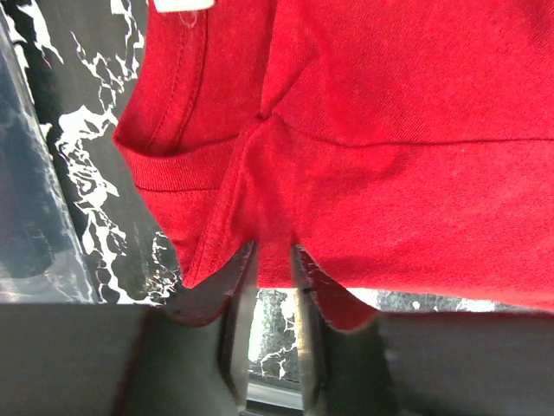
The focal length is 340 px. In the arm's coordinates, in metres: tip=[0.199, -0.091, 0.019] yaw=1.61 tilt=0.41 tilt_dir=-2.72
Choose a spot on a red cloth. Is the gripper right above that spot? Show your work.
Red cloth: at (376, 134)
Spot straight below the gripper: (275, 250)
Offset right in the image ~ 0.037 m
Offset up in the image ~ 0.055 m
Image right, in the arm's axes = (cos(yaw), sin(yaw)) = (cos(1.61), sin(1.61)) = (-0.039, 0.999)
Image up, in the arm's axes = (-sin(yaw), cos(yaw)) = (-0.999, -0.039)
Move = offset right * image right + offset up * image up = 0.037 * (-0.039, 0.999) + 0.055 * (-0.999, -0.039) = (-0.056, 0.035) m
Target = tip + move = (0.199, -0.091) + (-0.056, 0.035) = (0.143, -0.056) m
Distance to move = sqrt((-0.056)**2 + 0.035**2) = 0.066 m
Lined up (within 0.02 m)? 0.066 >= 0.02, so no
